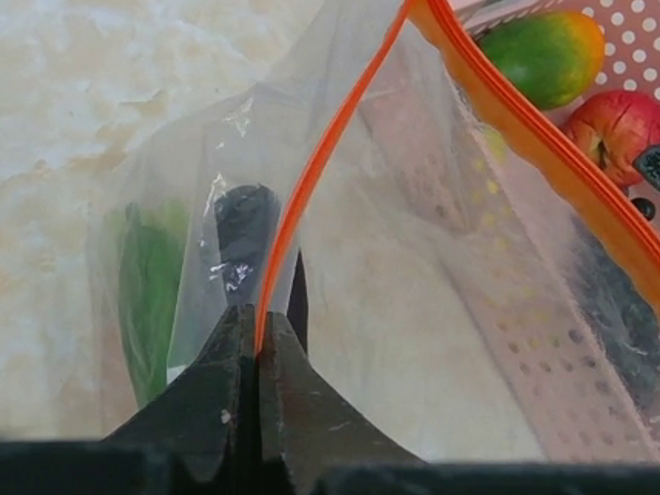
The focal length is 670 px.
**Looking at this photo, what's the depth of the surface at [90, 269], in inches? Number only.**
12.7

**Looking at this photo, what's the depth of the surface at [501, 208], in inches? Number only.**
14.2

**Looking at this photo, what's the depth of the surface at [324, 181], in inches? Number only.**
15.8

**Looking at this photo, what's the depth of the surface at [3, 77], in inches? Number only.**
12.8

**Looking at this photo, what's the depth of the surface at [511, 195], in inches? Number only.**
13.9

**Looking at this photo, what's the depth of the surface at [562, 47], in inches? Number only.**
17.3

